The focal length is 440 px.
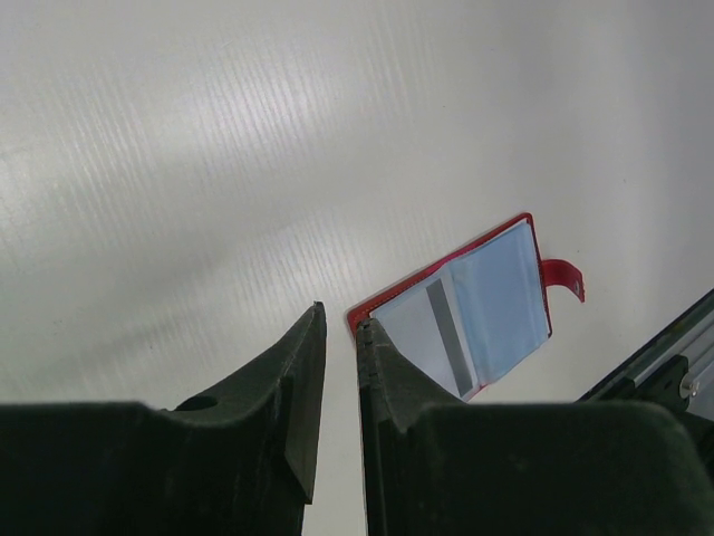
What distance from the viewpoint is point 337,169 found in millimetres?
230

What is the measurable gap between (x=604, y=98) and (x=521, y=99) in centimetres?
9.8

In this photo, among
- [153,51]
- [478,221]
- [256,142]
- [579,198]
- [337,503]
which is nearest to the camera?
[153,51]

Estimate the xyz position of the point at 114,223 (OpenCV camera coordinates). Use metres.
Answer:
(-0.102, -0.021, 0.181)

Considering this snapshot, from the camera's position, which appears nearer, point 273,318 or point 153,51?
point 153,51

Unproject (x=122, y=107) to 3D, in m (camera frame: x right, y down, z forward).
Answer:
(-0.097, -0.068, 0.177)

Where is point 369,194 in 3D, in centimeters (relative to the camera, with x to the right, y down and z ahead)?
(0.6, -4.3, 24.2)

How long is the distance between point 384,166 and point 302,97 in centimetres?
5.8

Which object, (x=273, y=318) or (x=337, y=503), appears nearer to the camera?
(x=273, y=318)

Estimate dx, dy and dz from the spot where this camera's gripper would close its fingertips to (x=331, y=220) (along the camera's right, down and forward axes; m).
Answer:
(-0.008, -0.047, 0.083)

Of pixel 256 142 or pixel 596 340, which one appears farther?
pixel 596 340

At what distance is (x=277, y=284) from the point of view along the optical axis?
0.726 ft

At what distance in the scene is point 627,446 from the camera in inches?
1.24

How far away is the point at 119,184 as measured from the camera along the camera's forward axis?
180 mm

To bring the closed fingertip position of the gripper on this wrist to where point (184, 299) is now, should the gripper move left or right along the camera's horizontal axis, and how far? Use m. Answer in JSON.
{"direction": "left", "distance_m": 0.074}

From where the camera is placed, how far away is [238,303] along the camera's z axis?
212mm

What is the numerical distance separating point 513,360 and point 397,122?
0.184 m

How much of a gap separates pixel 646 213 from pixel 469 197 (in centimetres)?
22.6

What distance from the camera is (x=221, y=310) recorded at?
209mm

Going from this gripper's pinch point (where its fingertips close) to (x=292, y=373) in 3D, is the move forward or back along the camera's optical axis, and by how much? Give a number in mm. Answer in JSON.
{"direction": "back", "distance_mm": 54}

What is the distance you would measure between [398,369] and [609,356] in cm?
37.9

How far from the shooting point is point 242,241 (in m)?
0.209

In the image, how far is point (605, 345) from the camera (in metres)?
0.392

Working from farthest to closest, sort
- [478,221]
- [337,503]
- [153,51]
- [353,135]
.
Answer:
[478,221]
[337,503]
[353,135]
[153,51]

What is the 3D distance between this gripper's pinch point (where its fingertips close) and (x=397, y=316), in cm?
10.9

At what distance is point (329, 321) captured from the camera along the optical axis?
9.45 inches

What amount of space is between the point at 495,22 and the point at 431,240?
0.472 ft
